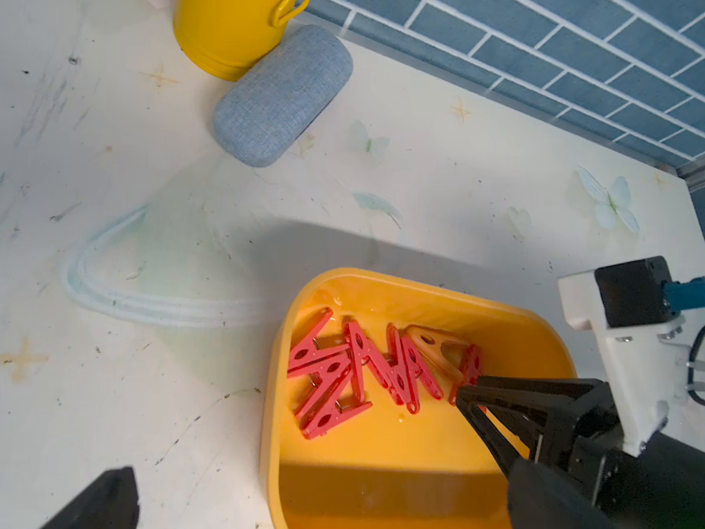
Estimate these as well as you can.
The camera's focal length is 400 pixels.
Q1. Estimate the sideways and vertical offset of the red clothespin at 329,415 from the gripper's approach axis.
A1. right 0.2 in and down 5.7 in

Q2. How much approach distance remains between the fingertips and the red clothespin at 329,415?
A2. 5.6 in

